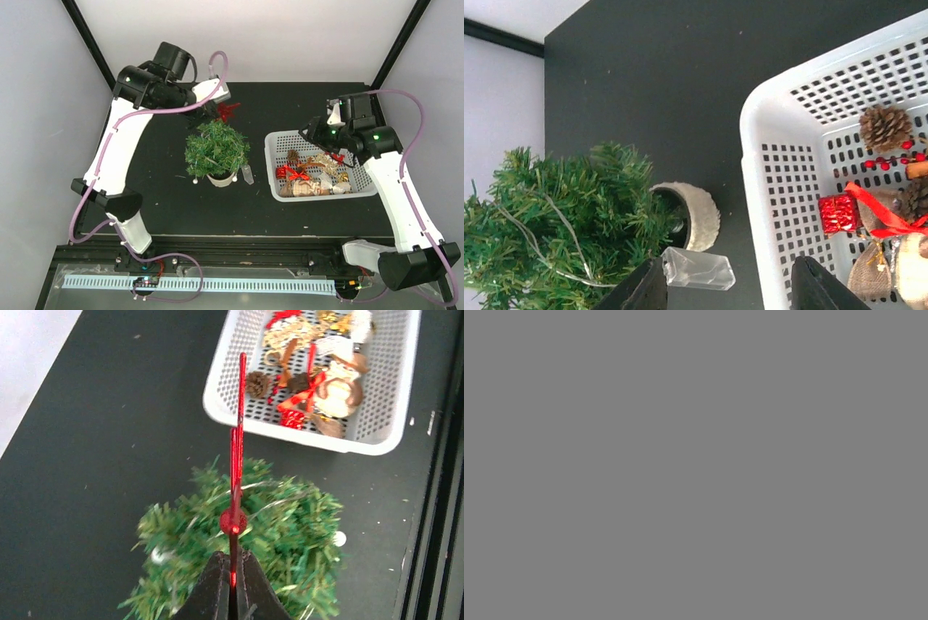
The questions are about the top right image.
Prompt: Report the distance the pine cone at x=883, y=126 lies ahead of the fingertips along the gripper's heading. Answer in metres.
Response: I'd say 0.201 m.

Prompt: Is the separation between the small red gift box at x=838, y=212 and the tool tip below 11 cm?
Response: No.

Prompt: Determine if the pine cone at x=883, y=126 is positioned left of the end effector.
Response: No.

